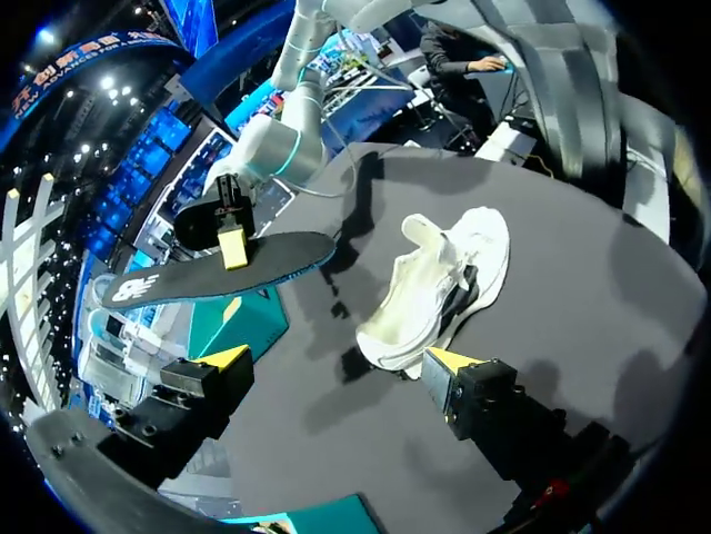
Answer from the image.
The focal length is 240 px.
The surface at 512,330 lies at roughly 9.9 inches from the camera.
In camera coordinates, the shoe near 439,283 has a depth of 9.7 inches.
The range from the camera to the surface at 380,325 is 11.5 inches.
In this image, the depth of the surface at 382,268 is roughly 18.3 inches.
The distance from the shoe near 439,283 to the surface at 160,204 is 275.6 inches.
